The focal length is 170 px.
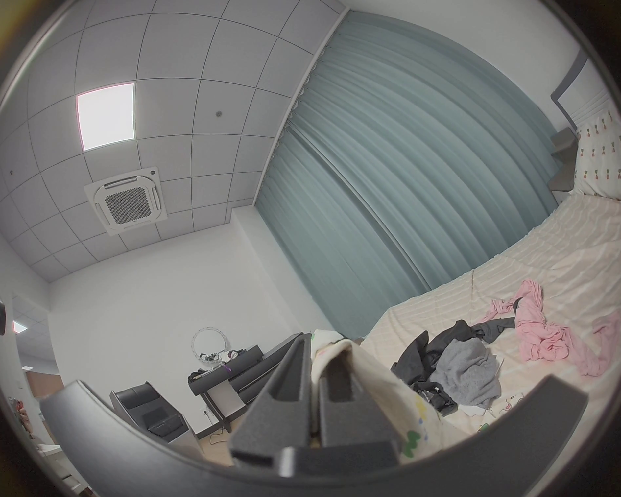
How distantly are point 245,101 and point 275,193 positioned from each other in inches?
54.09

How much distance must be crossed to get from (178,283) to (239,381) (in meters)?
1.67

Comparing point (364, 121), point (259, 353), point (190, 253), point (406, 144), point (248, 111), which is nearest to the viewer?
point (406, 144)

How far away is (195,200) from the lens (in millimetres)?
2181

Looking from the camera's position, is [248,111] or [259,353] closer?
[248,111]

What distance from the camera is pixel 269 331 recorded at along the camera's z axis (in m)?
2.44

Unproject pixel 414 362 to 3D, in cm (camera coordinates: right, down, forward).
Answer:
(32.9, 36.0, 42.9)

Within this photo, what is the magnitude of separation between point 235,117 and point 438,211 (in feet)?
7.39

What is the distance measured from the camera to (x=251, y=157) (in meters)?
2.18

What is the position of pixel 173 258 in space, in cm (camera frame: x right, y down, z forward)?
(-221.7, 17.1, 229.6)

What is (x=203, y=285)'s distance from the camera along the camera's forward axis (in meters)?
2.33

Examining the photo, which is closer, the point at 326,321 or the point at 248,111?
the point at 248,111

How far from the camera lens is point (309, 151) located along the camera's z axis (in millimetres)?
1855

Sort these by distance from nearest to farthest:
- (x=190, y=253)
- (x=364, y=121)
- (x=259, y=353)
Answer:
(x=364, y=121)
(x=259, y=353)
(x=190, y=253)

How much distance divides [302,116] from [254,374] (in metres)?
3.17

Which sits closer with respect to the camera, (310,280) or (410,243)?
(410,243)

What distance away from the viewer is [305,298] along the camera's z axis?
8.501ft

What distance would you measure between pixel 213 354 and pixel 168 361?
2.142ft

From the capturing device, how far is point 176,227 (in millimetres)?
2333

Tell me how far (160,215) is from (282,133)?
2103 millimetres

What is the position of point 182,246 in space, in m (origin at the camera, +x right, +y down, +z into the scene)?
(-2.172, -0.033, 2.471)

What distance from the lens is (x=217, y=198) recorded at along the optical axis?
244.2 cm

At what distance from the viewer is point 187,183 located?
1.86 metres
